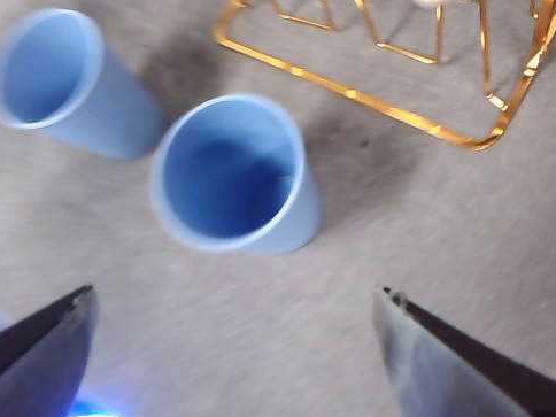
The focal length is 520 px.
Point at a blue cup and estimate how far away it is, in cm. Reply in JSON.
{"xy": [60, 85], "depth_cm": 38.4}
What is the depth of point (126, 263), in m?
0.397
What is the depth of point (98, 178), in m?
0.427
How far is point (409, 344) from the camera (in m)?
0.098
